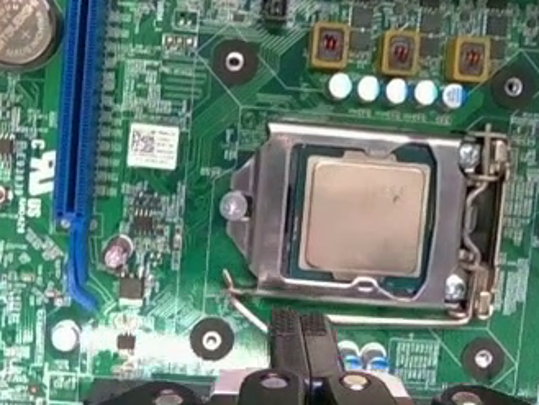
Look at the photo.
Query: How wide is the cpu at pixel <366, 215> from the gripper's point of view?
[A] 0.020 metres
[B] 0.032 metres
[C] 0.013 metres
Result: B
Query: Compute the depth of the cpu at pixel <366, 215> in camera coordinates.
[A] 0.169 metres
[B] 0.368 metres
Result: A
